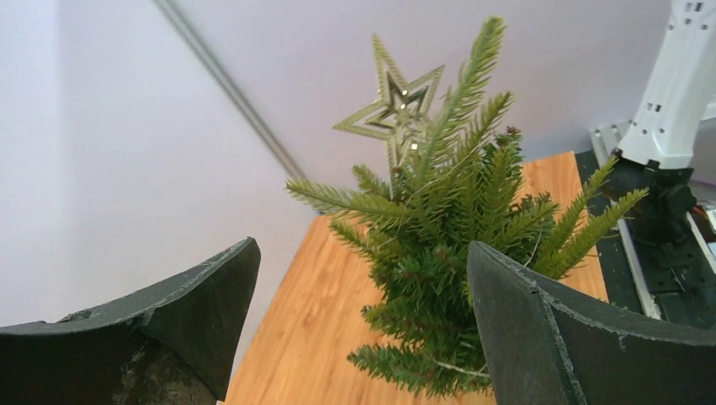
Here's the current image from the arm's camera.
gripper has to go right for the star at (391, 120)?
Yes.
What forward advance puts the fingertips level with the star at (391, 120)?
About 4 in.
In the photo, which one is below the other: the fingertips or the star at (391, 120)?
The fingertips.
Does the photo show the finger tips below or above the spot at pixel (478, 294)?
Above.
